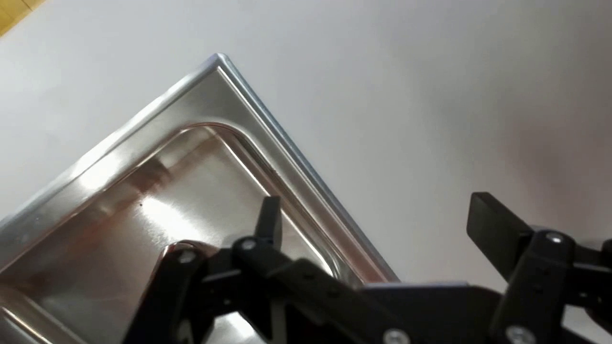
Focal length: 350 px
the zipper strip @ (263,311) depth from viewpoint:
not found
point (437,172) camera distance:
372 millimeters
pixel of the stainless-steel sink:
(211,98)
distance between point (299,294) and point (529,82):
372 millimeters
